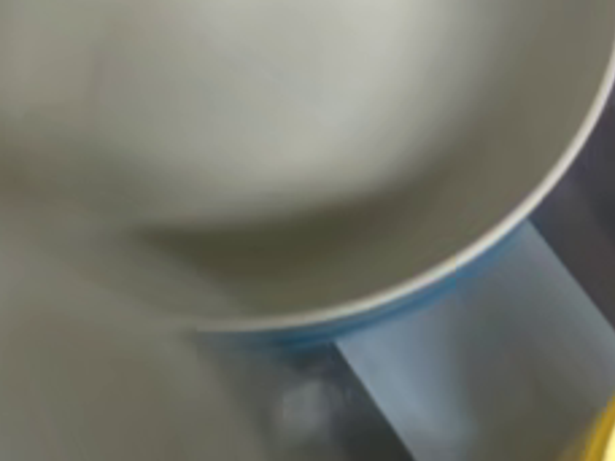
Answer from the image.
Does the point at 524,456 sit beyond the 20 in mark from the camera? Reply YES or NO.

NO

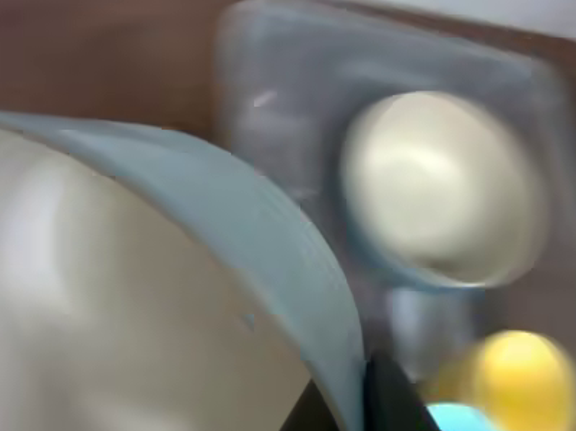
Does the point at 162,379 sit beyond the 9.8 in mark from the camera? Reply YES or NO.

NO

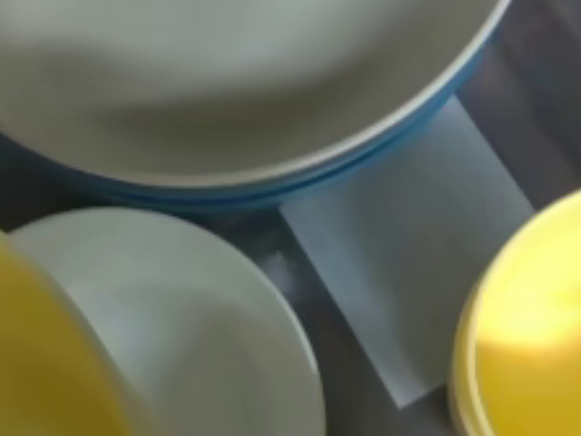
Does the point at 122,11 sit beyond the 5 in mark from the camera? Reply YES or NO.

YES

